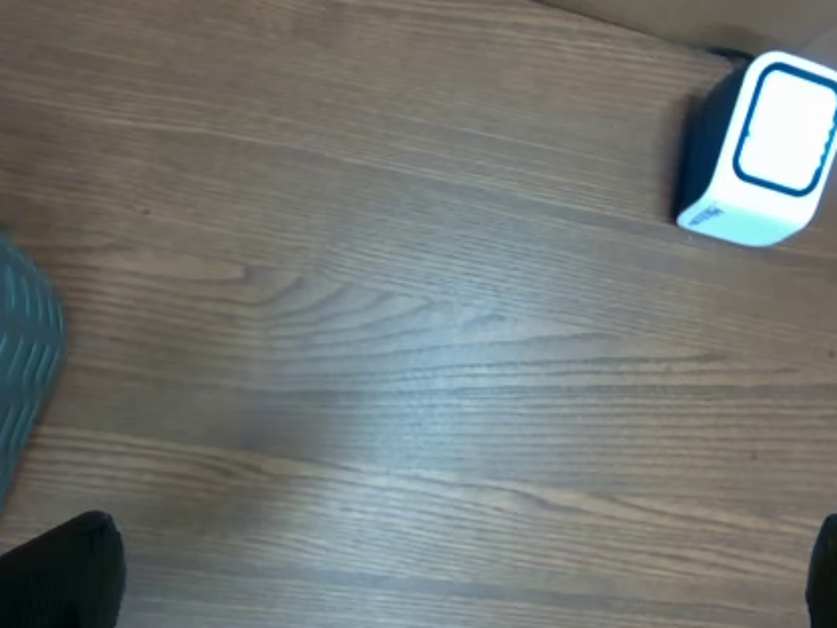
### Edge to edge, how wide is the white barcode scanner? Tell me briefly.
105 mm

